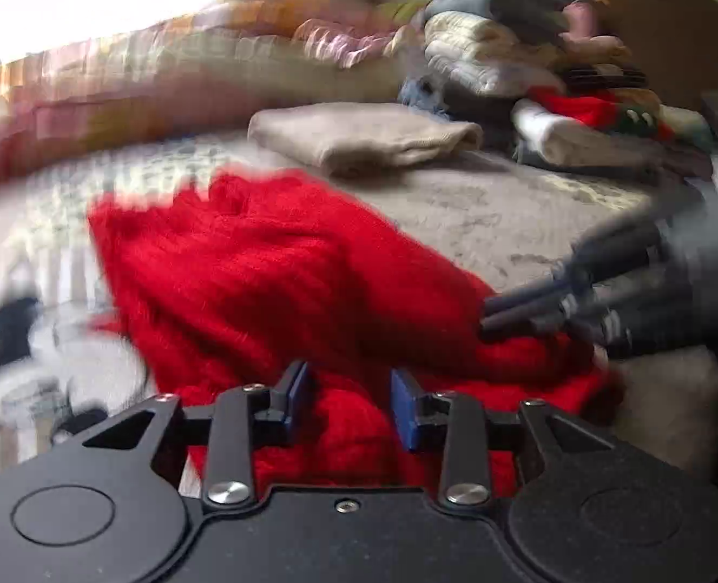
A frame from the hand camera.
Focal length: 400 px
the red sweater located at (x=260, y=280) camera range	17.4 centimetres.
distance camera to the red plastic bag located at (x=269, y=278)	No red plastic bag in this image.
